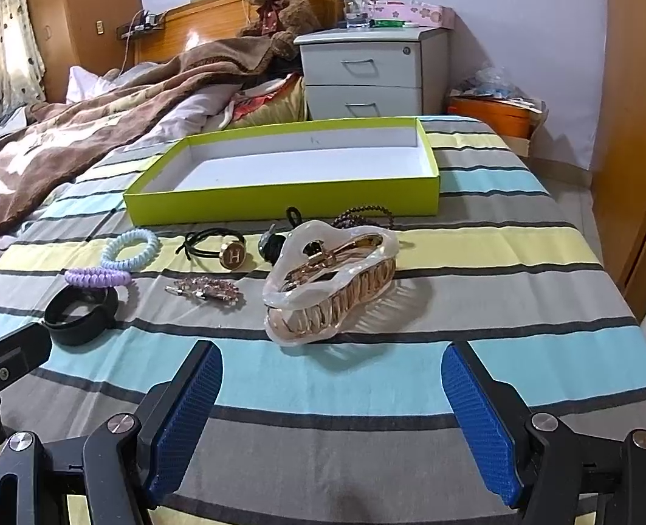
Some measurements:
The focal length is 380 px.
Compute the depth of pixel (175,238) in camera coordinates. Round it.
29 centimeters

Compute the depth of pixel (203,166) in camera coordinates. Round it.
41 centimeters

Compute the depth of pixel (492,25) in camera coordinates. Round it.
107 centimeters

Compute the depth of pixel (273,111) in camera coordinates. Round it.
107 centimeters

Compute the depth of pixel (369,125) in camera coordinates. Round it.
38 centimeters

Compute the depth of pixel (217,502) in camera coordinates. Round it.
13 centimeters

